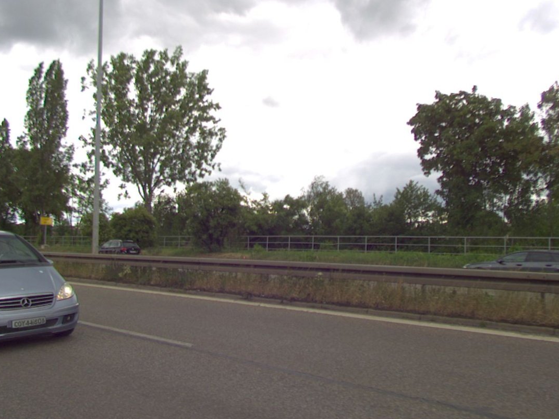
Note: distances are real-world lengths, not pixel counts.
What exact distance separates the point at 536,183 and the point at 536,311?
30.9 m

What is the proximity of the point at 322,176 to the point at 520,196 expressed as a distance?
1674 centimetres

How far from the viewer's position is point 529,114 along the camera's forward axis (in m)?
36.8

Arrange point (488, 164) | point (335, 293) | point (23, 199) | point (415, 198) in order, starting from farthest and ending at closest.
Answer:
point (23, 199) → point (415, 198) → point (488, 164) → point (335, 293)

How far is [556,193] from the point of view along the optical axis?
110ft

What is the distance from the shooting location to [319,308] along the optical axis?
9.74 m

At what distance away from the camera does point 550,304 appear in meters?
8.08

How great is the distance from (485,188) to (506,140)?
11.7ft

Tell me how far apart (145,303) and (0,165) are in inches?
2461

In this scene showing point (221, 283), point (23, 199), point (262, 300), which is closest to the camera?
point (262, 300)

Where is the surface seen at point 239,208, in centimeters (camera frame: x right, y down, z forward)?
(-296, -10, 3821)

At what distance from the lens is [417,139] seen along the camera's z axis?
34754 mm

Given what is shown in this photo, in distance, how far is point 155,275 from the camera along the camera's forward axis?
1397 cm

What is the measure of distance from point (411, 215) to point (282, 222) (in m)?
10.00

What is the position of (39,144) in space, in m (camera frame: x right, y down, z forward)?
(-26.21, -6.91, 56.11)

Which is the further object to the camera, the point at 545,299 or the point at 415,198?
the point at 415,198

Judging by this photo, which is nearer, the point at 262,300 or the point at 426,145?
the point at 262,300

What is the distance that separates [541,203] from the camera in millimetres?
36632

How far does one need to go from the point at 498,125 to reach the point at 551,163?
3.61 metres

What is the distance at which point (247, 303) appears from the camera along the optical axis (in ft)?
34.2

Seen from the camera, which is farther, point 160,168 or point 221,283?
point 160,168

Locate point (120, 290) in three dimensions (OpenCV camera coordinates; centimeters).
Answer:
(-399, 198, 1285)

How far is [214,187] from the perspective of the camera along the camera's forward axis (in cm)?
3852
